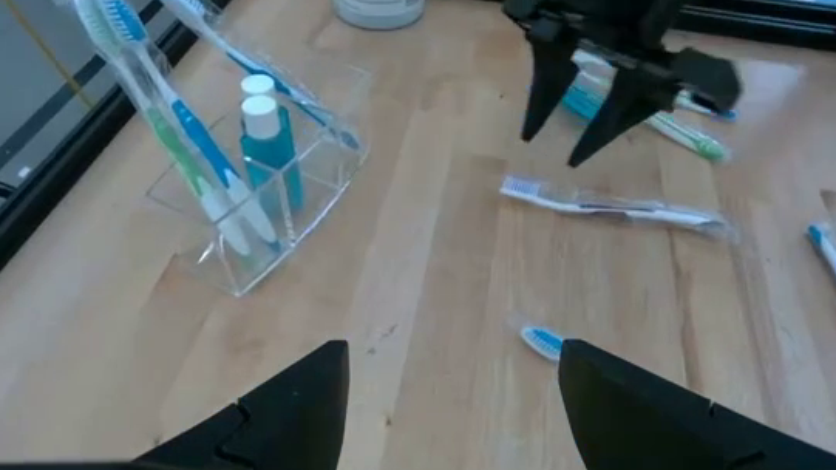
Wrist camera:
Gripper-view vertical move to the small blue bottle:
Up
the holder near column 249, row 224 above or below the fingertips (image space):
Above
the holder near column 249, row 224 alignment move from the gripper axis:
11.8cm left, then 3.3cm down
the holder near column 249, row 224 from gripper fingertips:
26.5cm
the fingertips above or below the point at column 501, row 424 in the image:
Above
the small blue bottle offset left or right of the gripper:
10.7cm left
